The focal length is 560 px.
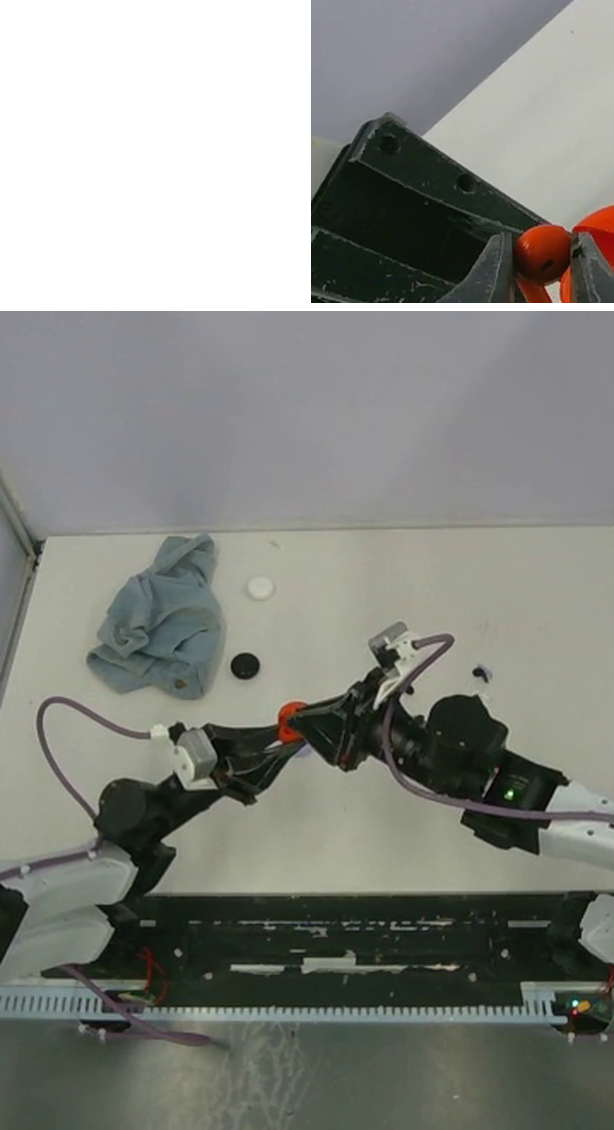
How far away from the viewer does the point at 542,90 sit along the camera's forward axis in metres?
0.644

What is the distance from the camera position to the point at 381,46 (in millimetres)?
709

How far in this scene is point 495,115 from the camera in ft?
2.178

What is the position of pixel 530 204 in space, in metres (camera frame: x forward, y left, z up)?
(0.548, -0.069, -0.052)

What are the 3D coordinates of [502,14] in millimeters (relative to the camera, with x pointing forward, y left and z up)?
(752, -55, 182)

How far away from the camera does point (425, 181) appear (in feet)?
0.692

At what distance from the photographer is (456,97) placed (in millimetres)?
785

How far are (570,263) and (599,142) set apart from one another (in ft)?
1.407

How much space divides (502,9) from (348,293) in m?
0.610

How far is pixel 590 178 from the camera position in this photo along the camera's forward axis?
524 mm

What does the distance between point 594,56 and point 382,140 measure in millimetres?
463

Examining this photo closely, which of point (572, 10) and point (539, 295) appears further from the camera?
point (572, 10)

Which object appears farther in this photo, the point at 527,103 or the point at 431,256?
the point at 527,103

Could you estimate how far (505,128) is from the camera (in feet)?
2.094

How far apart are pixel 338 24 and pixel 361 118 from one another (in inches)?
4.91

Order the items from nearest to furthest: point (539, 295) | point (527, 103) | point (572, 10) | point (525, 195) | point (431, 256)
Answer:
1. point (539, 295)
2. point (431, 256)
3. point (525, 195)
4. point (527, 103)
5. point (572, 10)

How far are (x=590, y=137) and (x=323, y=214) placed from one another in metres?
0.392

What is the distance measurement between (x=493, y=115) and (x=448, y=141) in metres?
0.065

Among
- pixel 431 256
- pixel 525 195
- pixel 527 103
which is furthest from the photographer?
pixel 527 103

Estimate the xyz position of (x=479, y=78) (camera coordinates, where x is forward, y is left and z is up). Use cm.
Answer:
(78.4, -2.6, 10.0)

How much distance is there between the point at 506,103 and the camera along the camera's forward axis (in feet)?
2.187

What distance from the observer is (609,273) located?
0.107m

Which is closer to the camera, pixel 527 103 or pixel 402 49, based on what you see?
pixel 527 103
